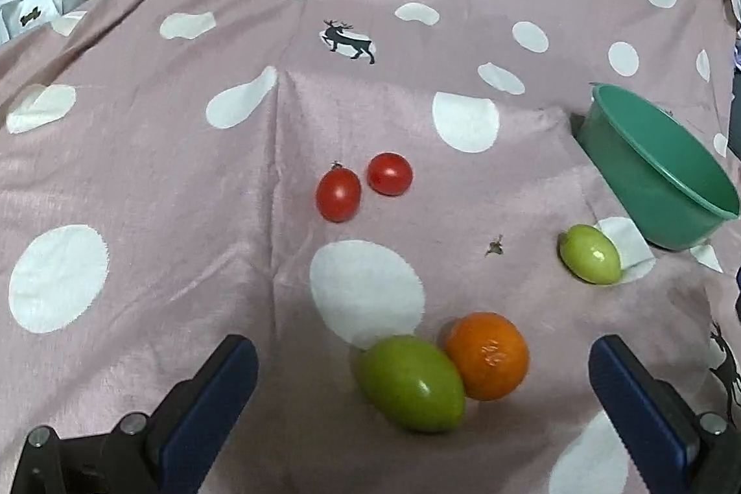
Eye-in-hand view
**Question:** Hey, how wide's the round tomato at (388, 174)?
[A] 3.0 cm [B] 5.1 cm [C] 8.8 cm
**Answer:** A

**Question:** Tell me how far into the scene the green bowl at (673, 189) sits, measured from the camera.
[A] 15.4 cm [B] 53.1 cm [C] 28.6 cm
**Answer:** C

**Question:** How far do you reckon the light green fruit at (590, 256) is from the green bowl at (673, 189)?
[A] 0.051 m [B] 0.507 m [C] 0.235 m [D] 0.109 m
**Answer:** D

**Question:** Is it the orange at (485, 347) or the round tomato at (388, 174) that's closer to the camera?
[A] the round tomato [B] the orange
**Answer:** B

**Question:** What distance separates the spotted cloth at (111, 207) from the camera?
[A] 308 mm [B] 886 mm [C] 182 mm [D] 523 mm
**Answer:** C

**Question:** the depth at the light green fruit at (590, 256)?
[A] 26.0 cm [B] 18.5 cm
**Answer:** A

